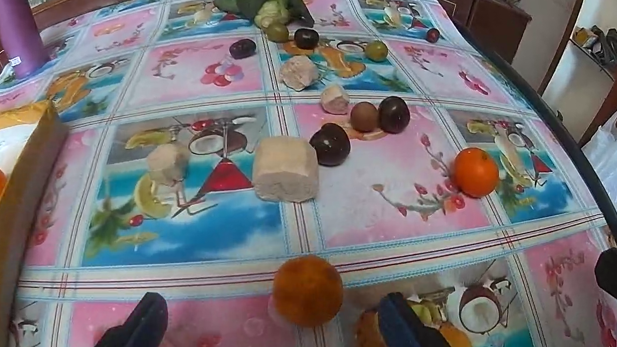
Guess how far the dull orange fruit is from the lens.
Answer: 127 millimeters.
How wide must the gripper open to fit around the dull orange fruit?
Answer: 32 millimeters.
